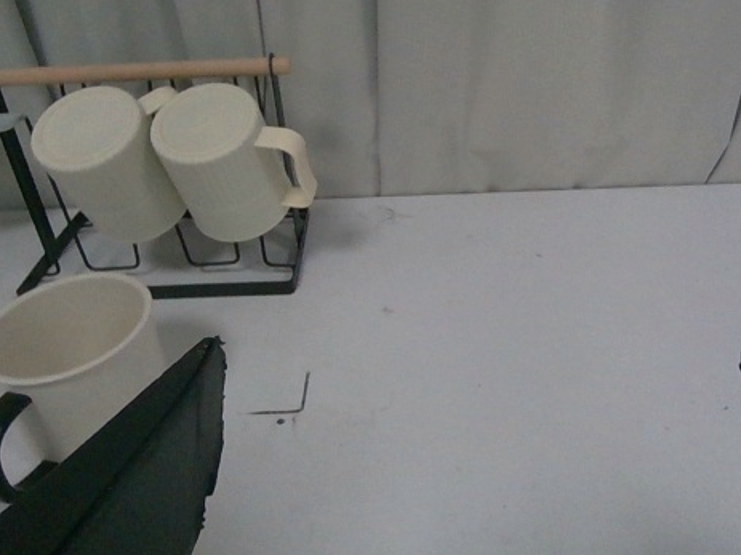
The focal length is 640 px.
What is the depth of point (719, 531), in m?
0.339
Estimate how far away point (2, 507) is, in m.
0.362
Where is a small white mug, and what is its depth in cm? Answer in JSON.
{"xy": [92, 138], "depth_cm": 42.2}
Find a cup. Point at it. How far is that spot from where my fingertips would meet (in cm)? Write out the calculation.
Where the fingertips would meet: pixel (457, 341), depth ≈ 10.0 cm
Cup: pixel (220, 154), depth ≈ 41.5 cm
Forward = object depth − fingertip depth = 41.5 − 10.0 = 31.5 cm
Right of the fingertips ≈ -13.0 cm
Down from the fingertips ≈ -5.1 cm
Distance = √(forward² + right² + down²) = √(31.5² + (-13.0)² + (-5.1)²) = 34.5 cm
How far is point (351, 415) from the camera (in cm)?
41.2
